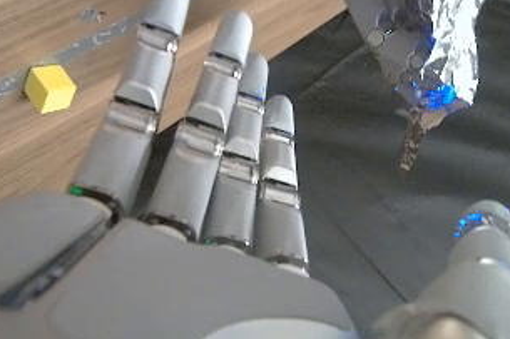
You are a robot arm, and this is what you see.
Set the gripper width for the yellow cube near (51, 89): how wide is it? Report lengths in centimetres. Around 3.7cm, I'd say.
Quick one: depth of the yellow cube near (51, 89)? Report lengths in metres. That's 0.303m.
